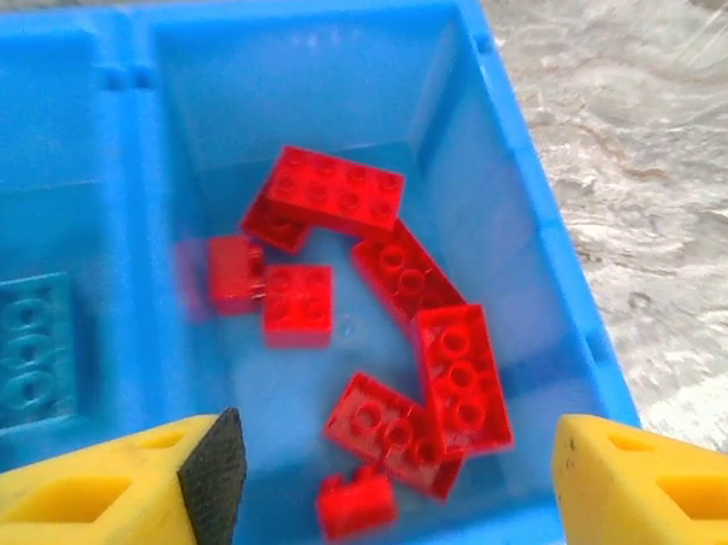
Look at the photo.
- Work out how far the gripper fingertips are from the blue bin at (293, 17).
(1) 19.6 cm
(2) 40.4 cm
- (1)
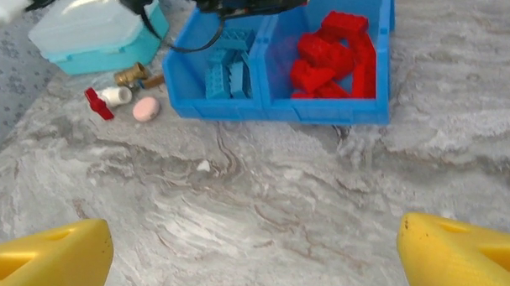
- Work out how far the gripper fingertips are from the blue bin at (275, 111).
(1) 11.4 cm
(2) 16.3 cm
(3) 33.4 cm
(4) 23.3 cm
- (3)
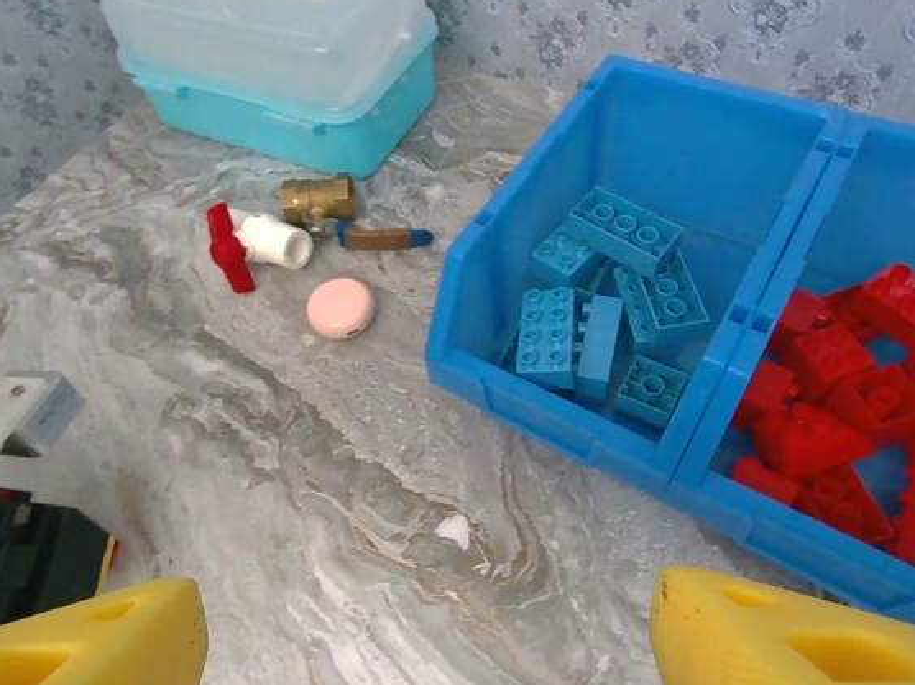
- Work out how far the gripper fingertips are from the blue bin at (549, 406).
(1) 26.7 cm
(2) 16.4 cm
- (1)
